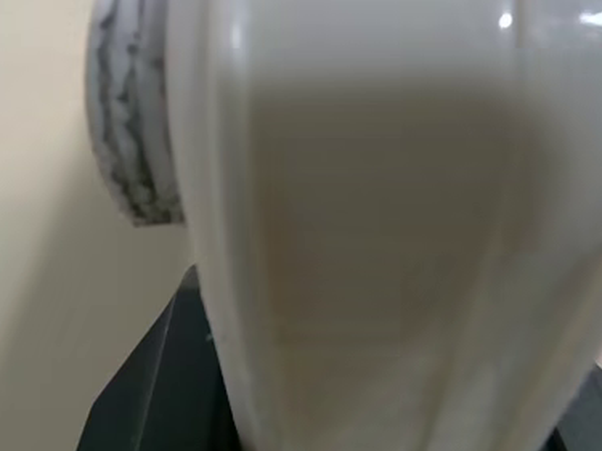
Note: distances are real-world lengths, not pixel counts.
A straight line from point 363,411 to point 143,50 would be 3.9 centimetres long.
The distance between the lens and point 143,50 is 5.9 centimetres.
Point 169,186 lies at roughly 6.2 centimetres from the camera.
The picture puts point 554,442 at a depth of 6.2 centimetres.
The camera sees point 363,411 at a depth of 5.8 centimetres.
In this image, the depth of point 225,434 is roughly 6.2 centimetres.
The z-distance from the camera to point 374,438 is 6.0 centimetres.
